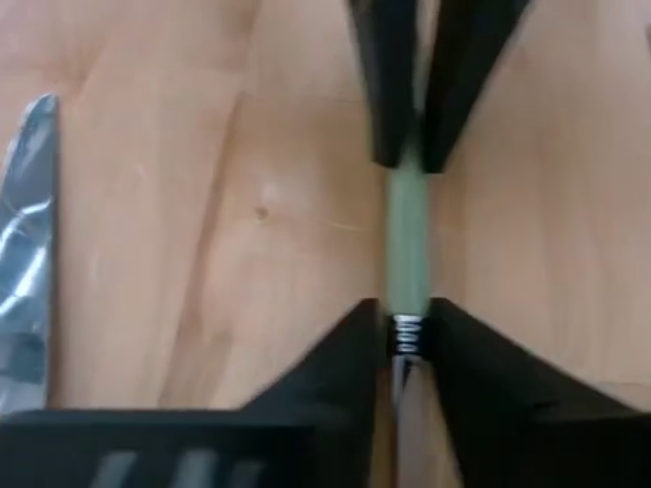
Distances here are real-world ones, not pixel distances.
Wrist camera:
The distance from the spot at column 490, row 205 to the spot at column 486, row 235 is 0.3 in.
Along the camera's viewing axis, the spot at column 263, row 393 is 2.5 in out.
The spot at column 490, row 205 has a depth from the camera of 4.2 in.
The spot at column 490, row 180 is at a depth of 4.3 in.
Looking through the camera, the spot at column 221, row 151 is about 4.6 in away.
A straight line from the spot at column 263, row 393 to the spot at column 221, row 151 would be 2.8 in long.
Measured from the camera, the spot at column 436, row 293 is 3.9 in away.
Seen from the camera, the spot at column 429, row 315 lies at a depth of 3.8 in.
